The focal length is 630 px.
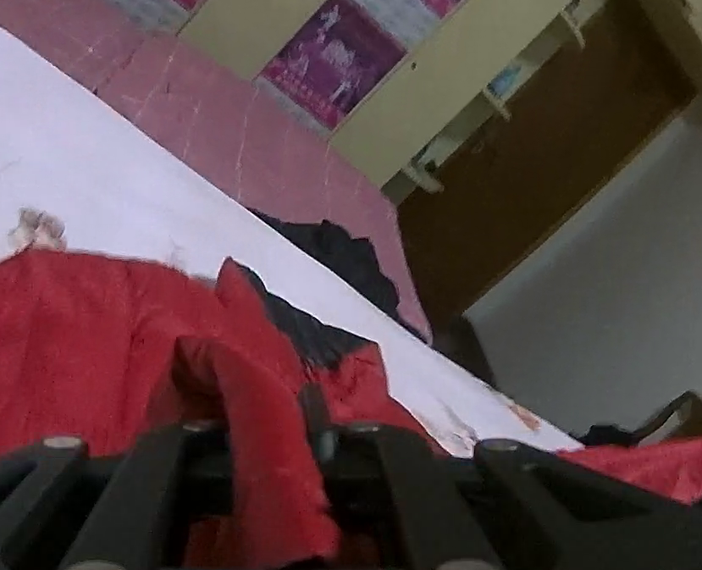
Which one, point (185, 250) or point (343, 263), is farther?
point (343, 263)

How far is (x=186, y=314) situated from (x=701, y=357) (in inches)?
104.92

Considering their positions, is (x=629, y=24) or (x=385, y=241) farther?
(x=629, y=24)

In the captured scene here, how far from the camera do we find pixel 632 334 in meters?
2.823

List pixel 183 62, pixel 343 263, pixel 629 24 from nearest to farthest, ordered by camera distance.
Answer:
1. pixel 343 263
2. pixel 183 62
3. pixel 629 24

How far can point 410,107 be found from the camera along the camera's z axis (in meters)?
2.530

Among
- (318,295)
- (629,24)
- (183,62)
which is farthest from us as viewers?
(629,24)

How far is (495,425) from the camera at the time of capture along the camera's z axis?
0.735 meters

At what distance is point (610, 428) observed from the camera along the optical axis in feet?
7.561

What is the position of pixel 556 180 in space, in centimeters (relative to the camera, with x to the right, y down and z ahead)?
(113.2, -55.3, 329.3)

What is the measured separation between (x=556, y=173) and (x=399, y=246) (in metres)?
1.742

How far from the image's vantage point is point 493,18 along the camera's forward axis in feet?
7.665

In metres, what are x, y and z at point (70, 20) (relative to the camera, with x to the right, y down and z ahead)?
(-0.688, -0.656, 1.359)

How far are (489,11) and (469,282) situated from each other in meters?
1.685

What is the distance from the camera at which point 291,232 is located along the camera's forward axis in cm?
121.4

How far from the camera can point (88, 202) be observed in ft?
1.330

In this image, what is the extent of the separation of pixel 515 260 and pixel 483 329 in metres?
0.442

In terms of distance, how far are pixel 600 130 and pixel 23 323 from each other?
3350 millimetres

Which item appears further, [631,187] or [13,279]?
[631,187]

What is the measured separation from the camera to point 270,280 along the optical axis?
537 millimetres

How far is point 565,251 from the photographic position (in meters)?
3.467

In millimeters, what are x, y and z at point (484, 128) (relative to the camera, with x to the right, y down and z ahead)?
(685, -779, 3073)

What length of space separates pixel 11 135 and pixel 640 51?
327.7cm
